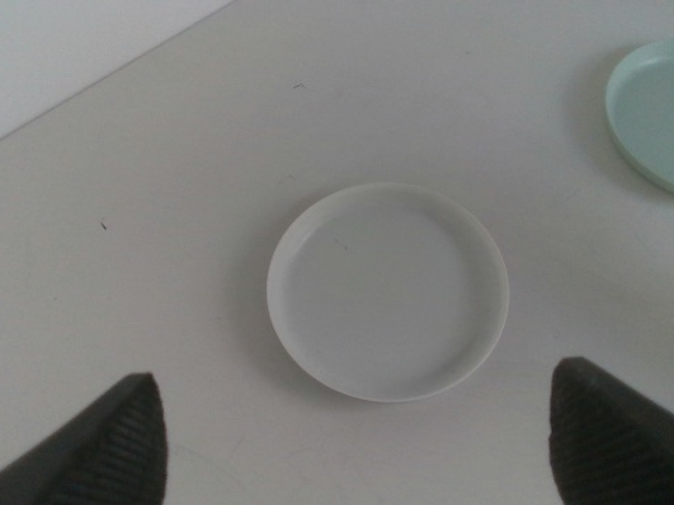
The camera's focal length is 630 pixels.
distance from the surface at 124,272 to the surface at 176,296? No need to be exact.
approx. 5 centimetres
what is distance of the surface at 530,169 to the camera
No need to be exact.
approx. 58 centimetres
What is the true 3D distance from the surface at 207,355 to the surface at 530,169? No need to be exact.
approx. 33 centimetres
